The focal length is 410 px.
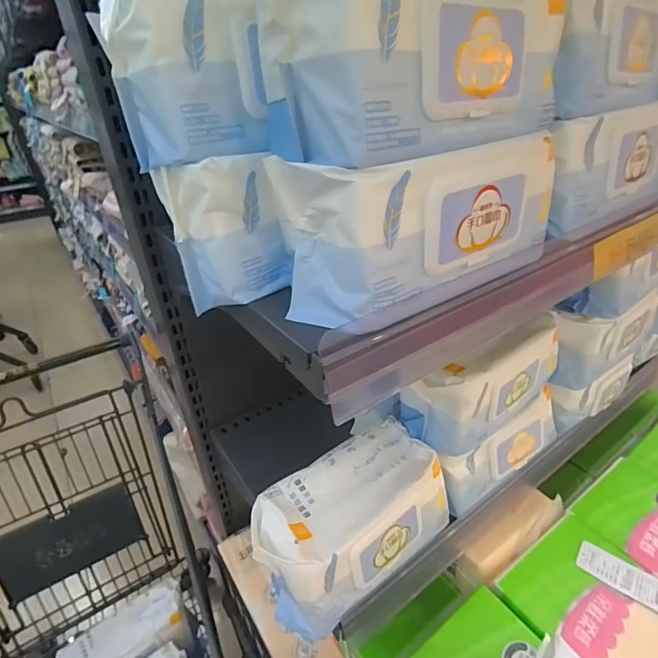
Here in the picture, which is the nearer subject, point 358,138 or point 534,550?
point 358,138

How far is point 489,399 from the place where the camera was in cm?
45.3

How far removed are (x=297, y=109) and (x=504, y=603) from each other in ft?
1.769

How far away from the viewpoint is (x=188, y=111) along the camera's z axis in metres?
0.259

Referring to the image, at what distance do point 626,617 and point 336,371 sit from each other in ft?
1.540

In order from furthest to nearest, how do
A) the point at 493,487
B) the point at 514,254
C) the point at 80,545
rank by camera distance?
the point at 80,545
the point at 493,487
the point at 514,254

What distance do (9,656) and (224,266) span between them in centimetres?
108.8

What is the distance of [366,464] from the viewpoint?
462 millimetres

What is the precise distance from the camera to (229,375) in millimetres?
640

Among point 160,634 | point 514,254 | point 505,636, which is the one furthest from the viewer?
point 160,634

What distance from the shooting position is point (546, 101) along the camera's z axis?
0.291 meters

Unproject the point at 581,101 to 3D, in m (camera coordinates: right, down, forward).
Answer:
(0.194, -0.175, 0.318)

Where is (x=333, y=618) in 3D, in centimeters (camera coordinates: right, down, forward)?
(0.4, 27.1, 38.7)

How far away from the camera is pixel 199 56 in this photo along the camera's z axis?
9.93 inches

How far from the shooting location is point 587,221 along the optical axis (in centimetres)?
36.4

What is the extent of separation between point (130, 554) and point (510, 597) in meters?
0.870

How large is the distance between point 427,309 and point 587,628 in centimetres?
42.5

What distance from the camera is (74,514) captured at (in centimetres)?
90.5

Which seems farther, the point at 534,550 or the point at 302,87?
the point at 534,550

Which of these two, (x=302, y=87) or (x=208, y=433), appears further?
(x=208, y=433)

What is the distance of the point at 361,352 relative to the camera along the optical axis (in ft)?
0.847

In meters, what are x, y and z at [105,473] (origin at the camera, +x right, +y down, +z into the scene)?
(-0.499, 0.323, 0.925)

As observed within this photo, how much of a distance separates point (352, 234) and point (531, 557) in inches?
19.32
